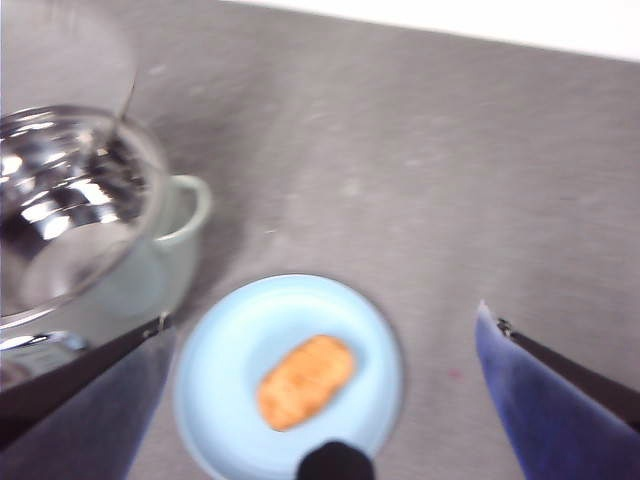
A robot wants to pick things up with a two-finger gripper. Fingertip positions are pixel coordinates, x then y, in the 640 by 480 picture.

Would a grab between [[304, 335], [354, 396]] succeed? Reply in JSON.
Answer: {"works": true}

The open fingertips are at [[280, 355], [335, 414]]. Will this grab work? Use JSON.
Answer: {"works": true}

